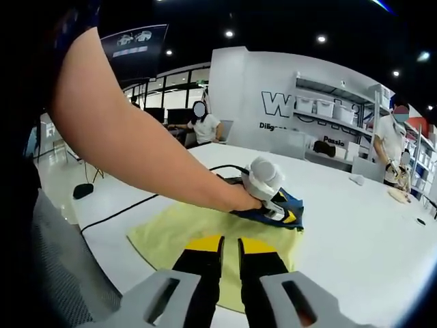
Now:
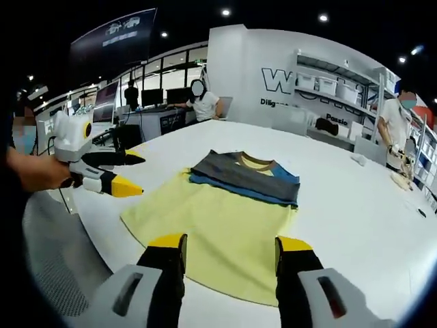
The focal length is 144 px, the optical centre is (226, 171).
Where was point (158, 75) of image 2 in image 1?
[160, 93]
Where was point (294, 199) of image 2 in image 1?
[299, 222]
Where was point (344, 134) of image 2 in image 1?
[341, 156]
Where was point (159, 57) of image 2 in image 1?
[162, 75]
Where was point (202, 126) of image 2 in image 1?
[204, 148]
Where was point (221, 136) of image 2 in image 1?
[224, 159]
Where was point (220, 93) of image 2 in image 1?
[220, 117]
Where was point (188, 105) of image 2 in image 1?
[188, 126]
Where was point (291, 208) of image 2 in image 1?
[297, 230]
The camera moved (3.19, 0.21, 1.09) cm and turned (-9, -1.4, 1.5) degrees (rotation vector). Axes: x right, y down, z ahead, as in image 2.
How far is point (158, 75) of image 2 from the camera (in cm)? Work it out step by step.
In image 1: (160, 93)
Lens distortion: too large to triangulate
Depth ≈ 335.4 cm
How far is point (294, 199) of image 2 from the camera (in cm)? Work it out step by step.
In image 1: (299, 222)
Lens distortion: too large to triangulate
Depth ≈ 32.7 cm
